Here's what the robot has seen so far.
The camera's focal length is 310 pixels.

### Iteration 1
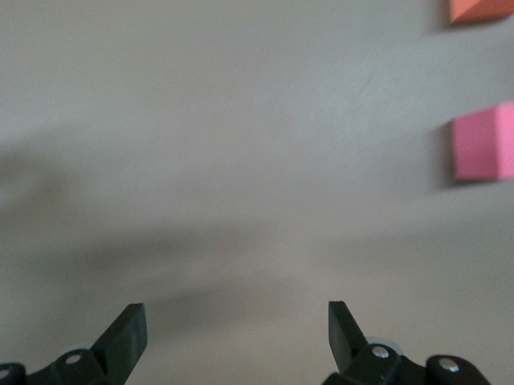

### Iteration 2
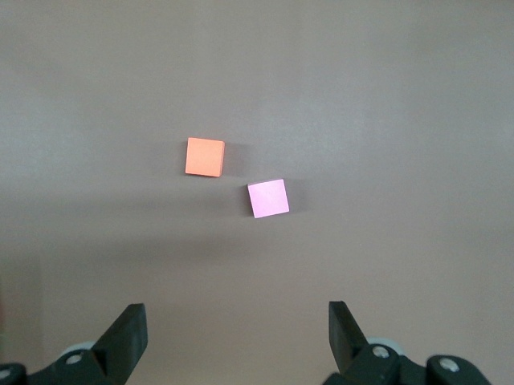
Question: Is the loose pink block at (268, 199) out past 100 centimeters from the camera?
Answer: No.

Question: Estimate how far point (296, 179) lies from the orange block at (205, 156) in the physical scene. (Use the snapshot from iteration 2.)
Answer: 18.1 centimeters.

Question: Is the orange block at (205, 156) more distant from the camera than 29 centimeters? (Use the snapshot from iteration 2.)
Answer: Yes.

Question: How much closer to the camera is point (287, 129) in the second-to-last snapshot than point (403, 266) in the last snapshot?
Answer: 31.0 centimeters.

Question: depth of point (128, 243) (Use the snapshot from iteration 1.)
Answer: 32.5 centimeters.

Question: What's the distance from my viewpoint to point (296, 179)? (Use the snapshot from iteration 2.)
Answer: 60.2 centimeters.

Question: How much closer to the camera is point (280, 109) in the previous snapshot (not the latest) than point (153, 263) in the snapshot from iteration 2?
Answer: 30.1 centimeters.

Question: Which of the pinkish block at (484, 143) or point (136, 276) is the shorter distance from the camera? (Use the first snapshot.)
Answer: The pinkish block at (484, 143).

